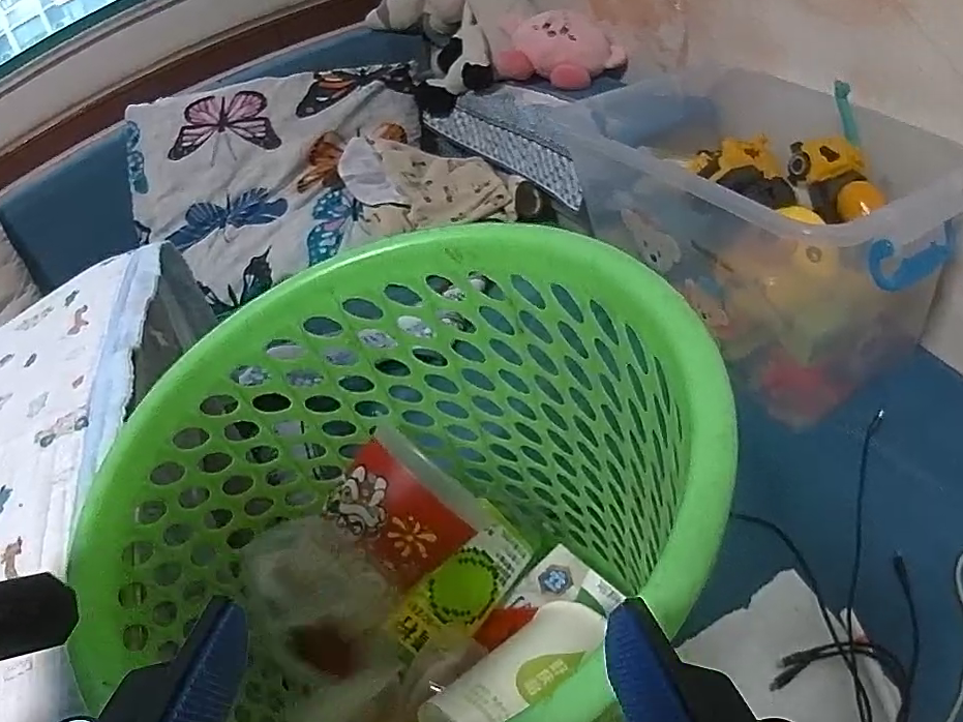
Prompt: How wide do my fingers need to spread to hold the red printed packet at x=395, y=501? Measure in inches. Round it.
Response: 3 in

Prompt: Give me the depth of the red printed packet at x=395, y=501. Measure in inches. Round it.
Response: 12 in

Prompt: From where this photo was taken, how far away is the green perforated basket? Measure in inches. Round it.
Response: 13 in

